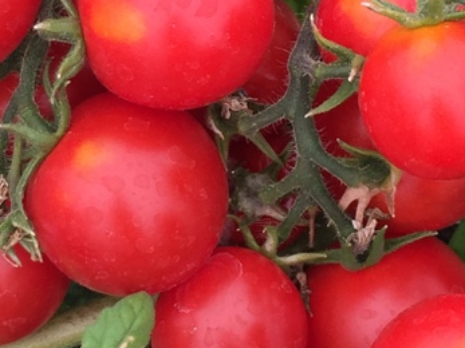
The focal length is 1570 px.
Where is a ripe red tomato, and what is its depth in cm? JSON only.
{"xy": [127, 198], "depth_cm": 32.1}
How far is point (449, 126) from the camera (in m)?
0.282
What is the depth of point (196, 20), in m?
0.308
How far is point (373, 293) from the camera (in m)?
0.343
